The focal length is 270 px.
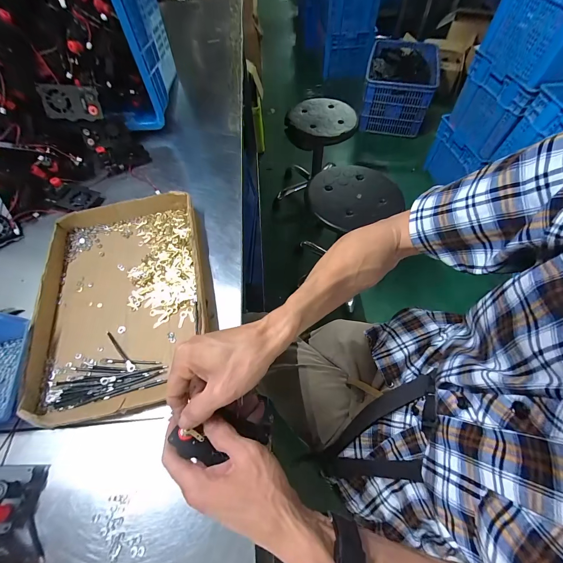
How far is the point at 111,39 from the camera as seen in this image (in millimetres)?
518

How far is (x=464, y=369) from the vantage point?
11.12 inches

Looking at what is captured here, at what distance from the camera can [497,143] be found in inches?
45.82

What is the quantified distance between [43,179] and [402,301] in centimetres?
115.4

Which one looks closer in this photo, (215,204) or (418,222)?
(418,222)

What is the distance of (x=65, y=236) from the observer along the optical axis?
461 millimetres

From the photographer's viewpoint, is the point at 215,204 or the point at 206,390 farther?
the point at 215,204

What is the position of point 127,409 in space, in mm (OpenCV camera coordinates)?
(-176, 146, 310)

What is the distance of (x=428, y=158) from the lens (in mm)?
1579

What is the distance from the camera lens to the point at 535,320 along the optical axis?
21.1cm

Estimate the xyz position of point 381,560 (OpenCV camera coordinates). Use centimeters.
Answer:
(8.7, 24.3, 23.6)

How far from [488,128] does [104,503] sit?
1.676 meters

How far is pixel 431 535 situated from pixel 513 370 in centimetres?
28.9

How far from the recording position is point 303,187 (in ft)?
4.905

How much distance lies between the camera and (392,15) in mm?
1948

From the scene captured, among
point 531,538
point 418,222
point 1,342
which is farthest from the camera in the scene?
point 1,342

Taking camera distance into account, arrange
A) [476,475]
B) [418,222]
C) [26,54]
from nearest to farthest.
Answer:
1. [476,475]
2. [418,222]
3. [26,54]

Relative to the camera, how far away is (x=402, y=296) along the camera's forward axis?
1105 millimetres

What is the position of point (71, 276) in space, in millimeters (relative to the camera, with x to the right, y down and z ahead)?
(-330, -8, 428)

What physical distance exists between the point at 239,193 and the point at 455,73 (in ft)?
7.349

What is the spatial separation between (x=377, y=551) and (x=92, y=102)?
792 millimetres

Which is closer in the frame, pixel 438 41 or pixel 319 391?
pixel 319 391

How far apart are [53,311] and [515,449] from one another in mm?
547
